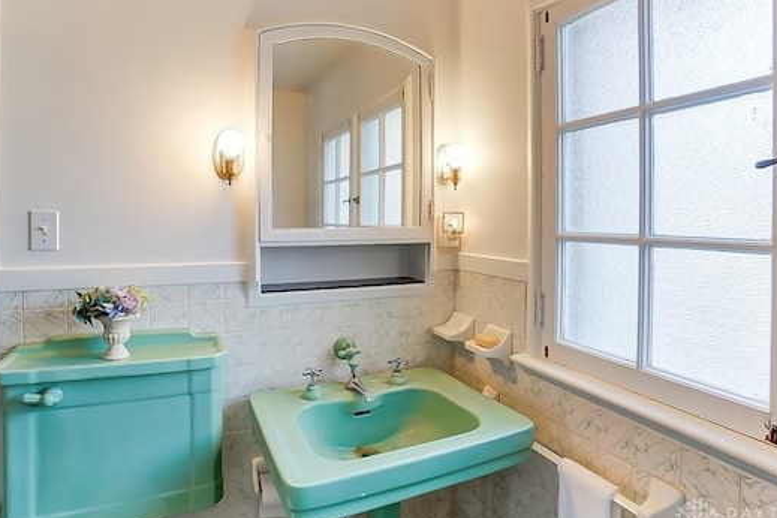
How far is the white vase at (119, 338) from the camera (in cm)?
122.3
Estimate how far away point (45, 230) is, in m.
1.271
